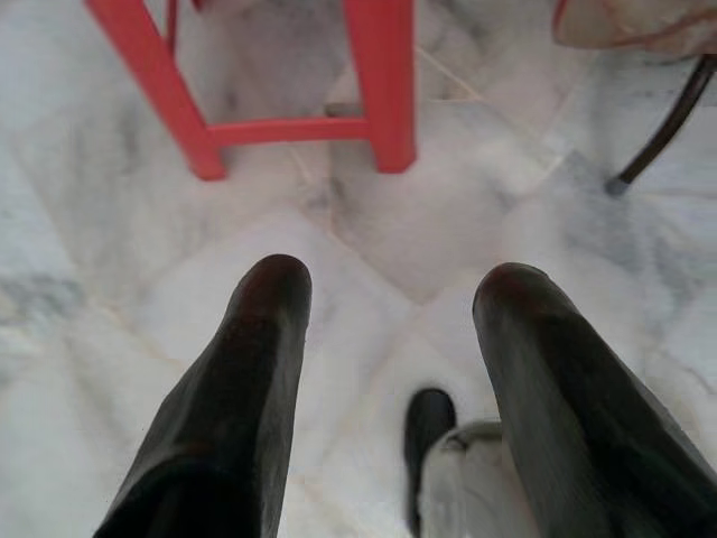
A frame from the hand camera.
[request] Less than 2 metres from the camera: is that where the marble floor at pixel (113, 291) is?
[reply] yes
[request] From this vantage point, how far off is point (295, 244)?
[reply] 0.678 metres
